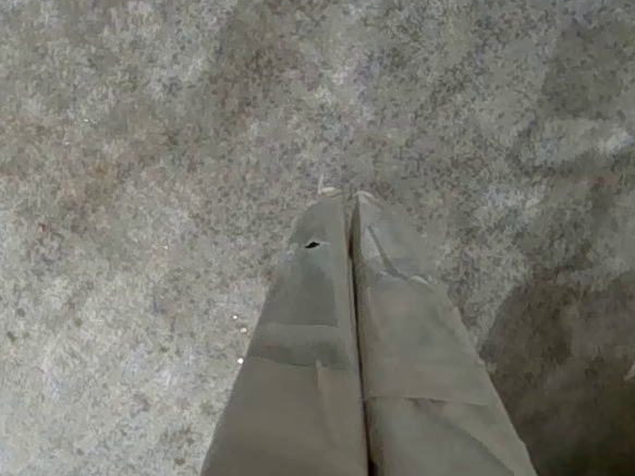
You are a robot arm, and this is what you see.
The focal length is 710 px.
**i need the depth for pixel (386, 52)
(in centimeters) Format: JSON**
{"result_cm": 47.5}

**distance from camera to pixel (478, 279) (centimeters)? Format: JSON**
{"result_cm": 50.9}

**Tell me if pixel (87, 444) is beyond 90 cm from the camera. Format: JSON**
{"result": false}

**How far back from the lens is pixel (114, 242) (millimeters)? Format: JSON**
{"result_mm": 494}

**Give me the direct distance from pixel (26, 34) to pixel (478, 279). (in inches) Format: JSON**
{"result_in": 13.9}

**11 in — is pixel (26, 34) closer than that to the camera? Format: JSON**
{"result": false}

